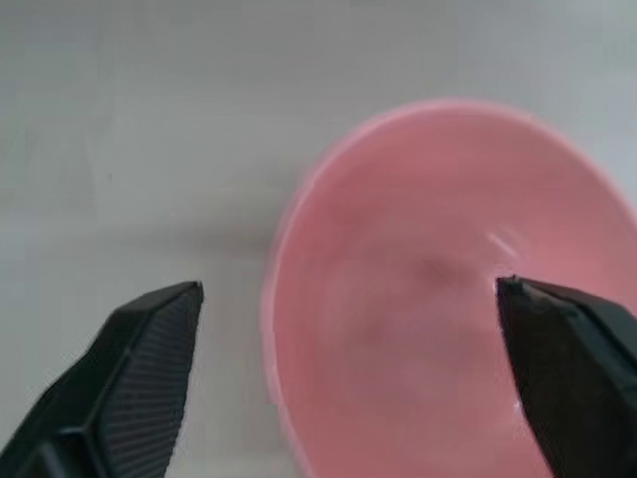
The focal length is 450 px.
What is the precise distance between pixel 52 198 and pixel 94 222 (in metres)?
0.016

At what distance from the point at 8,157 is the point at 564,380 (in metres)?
0.171

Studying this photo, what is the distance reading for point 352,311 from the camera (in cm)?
14.9

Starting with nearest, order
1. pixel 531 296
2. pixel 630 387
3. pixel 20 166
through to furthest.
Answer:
pixel 630 387 < pixel 531 296 < pixel 20 166

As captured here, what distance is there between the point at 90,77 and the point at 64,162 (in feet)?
0.112

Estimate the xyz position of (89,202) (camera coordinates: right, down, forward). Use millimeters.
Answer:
(-79, -12, 151)

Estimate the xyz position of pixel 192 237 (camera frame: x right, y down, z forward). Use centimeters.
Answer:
(-4.3, 0.0, 15.3)

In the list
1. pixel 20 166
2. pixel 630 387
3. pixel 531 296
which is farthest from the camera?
pixel 20 166

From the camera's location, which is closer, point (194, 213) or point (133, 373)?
point (133, 373)

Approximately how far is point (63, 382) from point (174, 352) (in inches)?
0.90

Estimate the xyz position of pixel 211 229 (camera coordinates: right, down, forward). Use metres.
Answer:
(-0.037, -0.003, 0.154)

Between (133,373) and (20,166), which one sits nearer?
(133,373)

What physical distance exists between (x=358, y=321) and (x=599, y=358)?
88 millimetres

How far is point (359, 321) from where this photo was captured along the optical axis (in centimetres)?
14.9

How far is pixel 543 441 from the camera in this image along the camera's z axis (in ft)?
0.266

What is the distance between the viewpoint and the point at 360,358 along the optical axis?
0.144m

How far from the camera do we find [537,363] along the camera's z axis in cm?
8.2

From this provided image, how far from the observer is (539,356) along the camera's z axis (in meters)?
0.081

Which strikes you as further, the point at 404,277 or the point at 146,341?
the point at 404,277

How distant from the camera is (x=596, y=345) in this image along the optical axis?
69mm

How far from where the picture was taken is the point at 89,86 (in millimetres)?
160

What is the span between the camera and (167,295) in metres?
0.085
